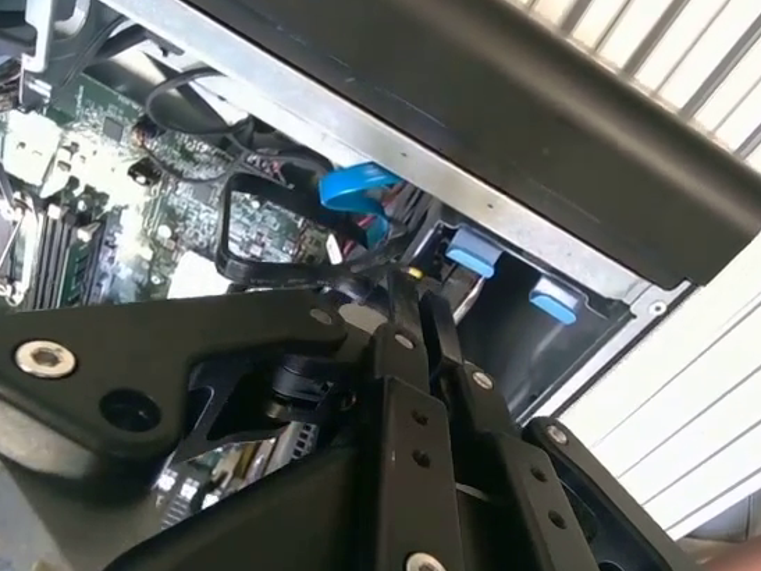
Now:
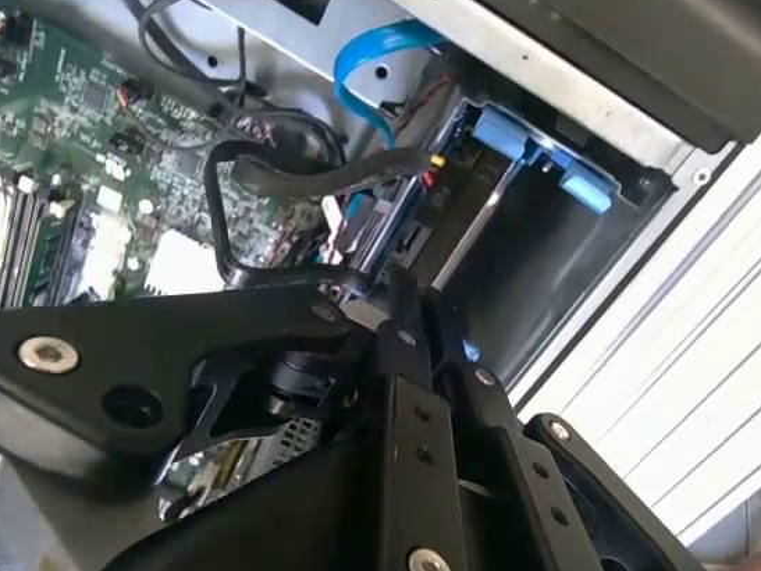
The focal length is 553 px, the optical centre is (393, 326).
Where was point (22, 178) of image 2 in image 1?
[51, 207]
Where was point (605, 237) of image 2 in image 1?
[577, 329]
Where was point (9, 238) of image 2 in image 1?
[42, 253]
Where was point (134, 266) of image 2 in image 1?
[156, 281]
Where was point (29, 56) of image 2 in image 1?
[51, 93]
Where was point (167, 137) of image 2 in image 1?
[182, 167]
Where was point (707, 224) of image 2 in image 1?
hidden
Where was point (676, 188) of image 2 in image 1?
[634, 316]
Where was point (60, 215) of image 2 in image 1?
[87, 239]
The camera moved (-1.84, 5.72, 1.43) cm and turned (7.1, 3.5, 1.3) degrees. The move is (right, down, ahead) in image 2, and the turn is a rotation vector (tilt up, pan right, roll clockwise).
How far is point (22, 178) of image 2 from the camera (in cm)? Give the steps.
Same point in image 1: (51, 207)
Lens distortion: small
With the camera's turn undone = (51, 207) rotated by (-7.1, -3.5, -1.3) degrees = (7, 282)
Shift in y = 282 − 178 = 104 px
Pixels from centre = 282 − 326 = -44 px
Depth = (focal length × move down − pixels from centre × move ahead) / shift = (553 × 5.72 − (-44) × 1.43) / 104 = (3163.16 − (-62.92)) / 104 = 3226.08 / 104 = 31.0 cm
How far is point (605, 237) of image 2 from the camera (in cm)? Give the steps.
Same point in image 1: (577, 329)
Lens distortion: small
With the camera's turn undone = (577, 329) rotated by (-7.1, -3.5, -1.3) degrees = (542, 393)
Shift in y = 393 − 237 = 156 px
Pixels from centre = 393 − 326 = 67 px
Depth = (focal length × move down − pixels from centre × move ahead) / shift = (553 × 5.72 − 67 × 1.43) / 156 = (3163.16 − 95.81) / 156 = 3067.35 / 156 = 19.7 cm
